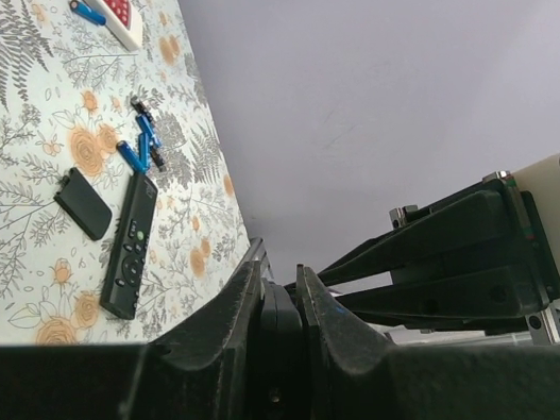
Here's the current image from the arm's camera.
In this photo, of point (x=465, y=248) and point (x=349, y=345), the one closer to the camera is point (x=349, y=345).
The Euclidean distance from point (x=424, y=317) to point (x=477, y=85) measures 0.608 meters.
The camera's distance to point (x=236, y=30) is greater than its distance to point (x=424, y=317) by 0.524 meters.
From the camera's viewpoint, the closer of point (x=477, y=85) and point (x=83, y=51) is point (x=83, y=51).
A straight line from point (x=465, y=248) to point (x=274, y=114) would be 0.609 meters long.
